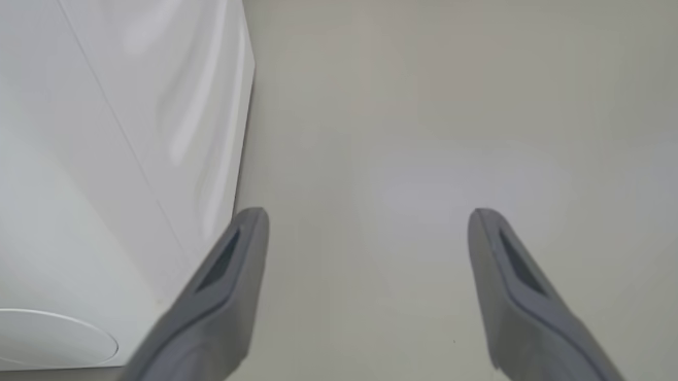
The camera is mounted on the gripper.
What's farther from the viewpoint: pixel (135,321) or pixel (418,279)?
(A) pixel (135,321)
(B) pixel (418,279)
Answer: B
Estimate the distance that separates pixel (540,23) and pixel (135,321).
(A) 316 mm
(B) 645 mm
(C) 1314 mm
(D) 2678 mm
Answer: B
Estimate depth: pixel (407,289).
(A) 96 mm
(B) 464 mm
(C) 44 mm
(D) 211 mm
Answer: B
At what distance from the camera does pixel (537,118) appear?
(A) 2440 mm
(B) 289 mm
(C) 589 mm
(D) 1198 mm
Answer: C
What distance is pixel (328,73) from the camera at?
(A) 336 mm
(B) 936 mm
(C) 473 mm
(D) 665 mm
Answer: D
Tell me how far into the scene pixel (519,184) sits, measured from the camera.
(A) 530 mm
(B) 1071 mm
Answer: A
